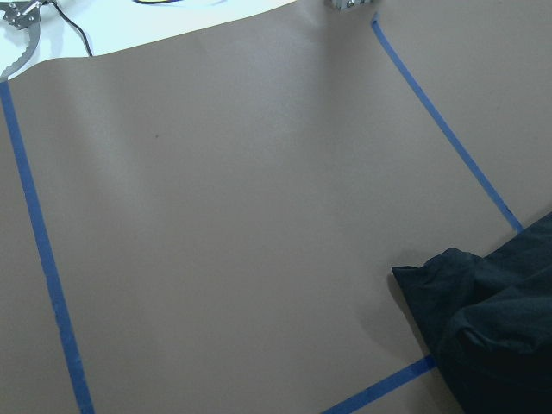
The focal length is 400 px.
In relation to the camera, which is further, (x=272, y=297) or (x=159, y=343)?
(x=272, y=297)

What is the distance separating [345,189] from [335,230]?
0.04 meters

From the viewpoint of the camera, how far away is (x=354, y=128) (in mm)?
411

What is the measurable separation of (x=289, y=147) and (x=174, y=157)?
111 millimetres

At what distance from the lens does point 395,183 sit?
390mm

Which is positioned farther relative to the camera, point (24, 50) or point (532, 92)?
point (24, 50)

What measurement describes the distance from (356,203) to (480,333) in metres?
0.15

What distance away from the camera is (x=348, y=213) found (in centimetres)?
37.3

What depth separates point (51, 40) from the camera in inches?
21.75

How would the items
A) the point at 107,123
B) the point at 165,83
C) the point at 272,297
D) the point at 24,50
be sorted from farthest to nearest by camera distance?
the point at 24,50 > the point at 165,83 > the point at 107,123 > the point at 272,297

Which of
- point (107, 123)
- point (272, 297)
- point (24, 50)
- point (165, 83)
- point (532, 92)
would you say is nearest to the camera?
point (272, 297)

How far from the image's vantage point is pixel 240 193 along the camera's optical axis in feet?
1.22

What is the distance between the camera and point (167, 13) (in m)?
0.59

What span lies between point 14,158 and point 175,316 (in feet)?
0.69

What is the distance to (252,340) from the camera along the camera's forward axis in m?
0.32

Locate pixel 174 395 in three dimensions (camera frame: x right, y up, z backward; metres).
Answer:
(-0.076, -0.139, -0.300)

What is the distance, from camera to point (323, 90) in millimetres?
427

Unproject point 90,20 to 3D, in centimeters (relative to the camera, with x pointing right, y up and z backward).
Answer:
(-26.8, 27.2, -57.4)

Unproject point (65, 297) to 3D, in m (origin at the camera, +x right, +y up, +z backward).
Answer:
(-0.168, -0.071, -0.320)

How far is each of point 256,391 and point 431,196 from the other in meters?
0.24

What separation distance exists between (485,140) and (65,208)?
416 millimetres

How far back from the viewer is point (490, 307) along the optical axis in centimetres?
30.7

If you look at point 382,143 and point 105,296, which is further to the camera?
point 382,143
